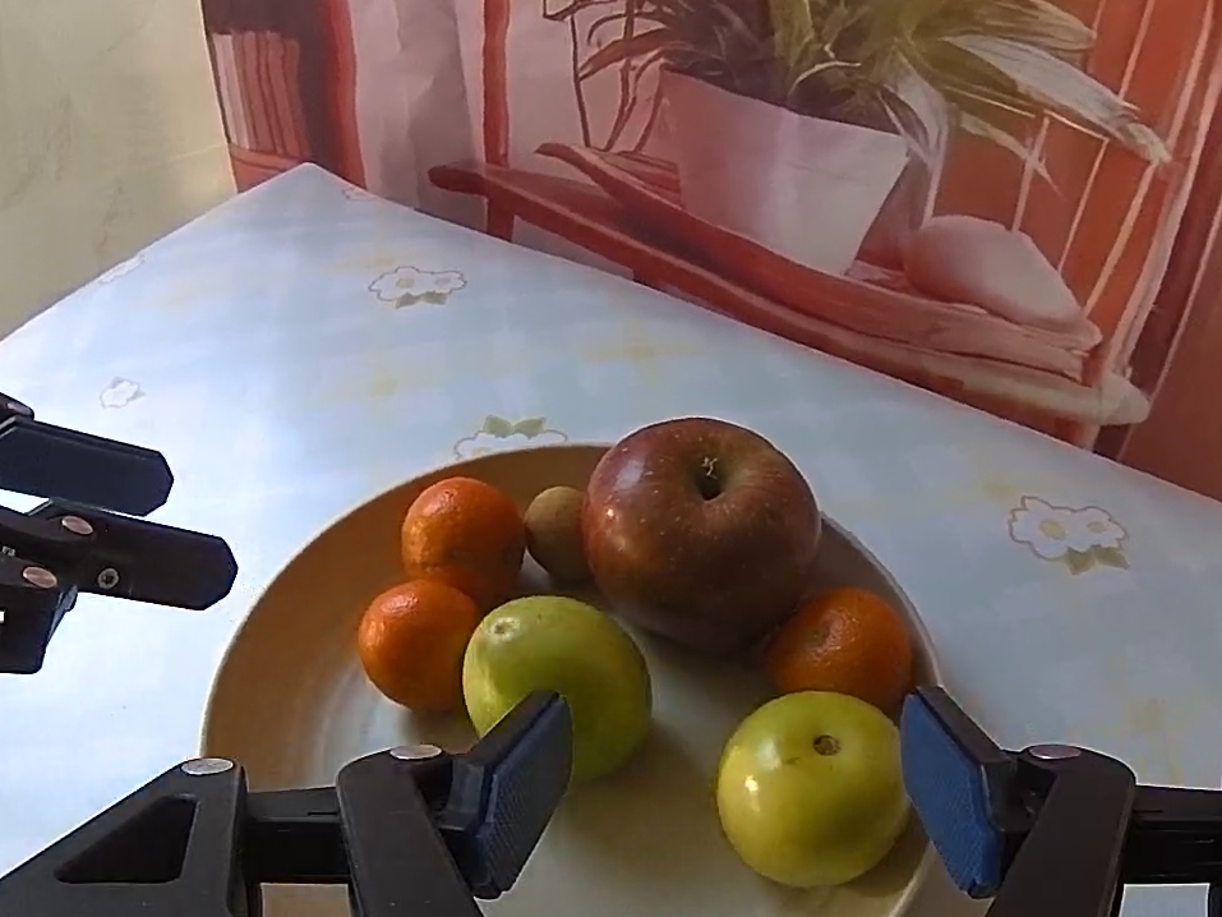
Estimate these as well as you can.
Give the horizontal direction the green apple near (x=812, y=805) has to move in to be centred in the image.
=> Left.
Does the red apple near (x=699, y=521) have a width below 4.3 centimeters?
=> No.
With the red apple near (x=699, y=521) as the fixed target, is the beige plate near (x=635, y=874) moved down or up in the image?
=> Up.
Hey, how would you shift the beige plate near (x=635, y=874) so it ends up where the green apple near (x=812, y=805) is? Use the camera's left/right, up/down and forward/back.
=> Right: 4.2 centimeters, up: 2.7 centimeters and back: 2.3 centimeters.
